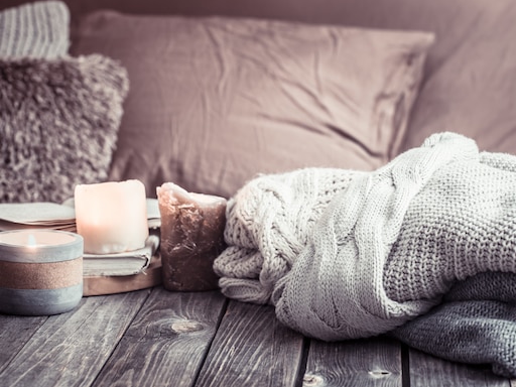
What's the grasp width for the beige pillar candle near x=189, y=237?
A. 0.4 ft B. 0.2 ft
B
longest dimension the beige pillar candle near x=189, y=237
A. 1.3 ft B. 0.4 ft C. 0.7 ft
B
